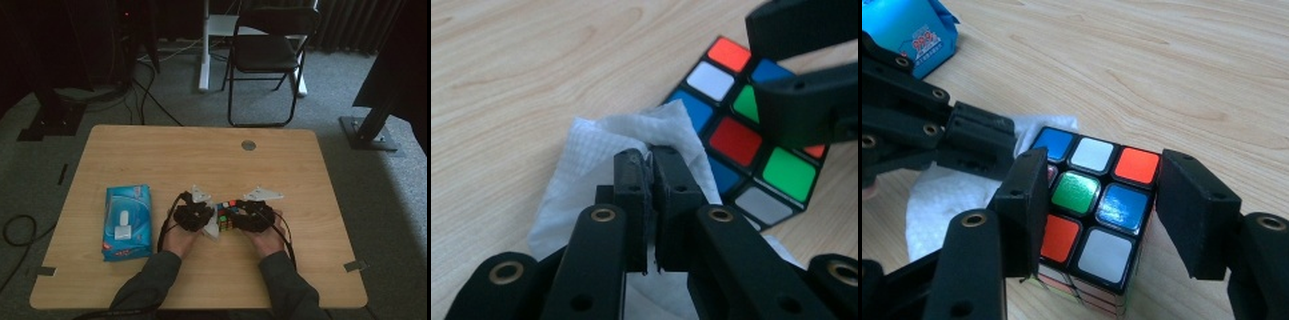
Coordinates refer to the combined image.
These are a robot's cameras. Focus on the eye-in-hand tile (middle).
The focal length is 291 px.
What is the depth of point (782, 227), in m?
0.142
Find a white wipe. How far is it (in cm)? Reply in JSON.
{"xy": [602, 154], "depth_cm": 9.6}
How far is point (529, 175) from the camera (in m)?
0.143
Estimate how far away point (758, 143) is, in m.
0.095
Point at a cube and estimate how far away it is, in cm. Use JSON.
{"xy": [749, 143], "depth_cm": 9.5}
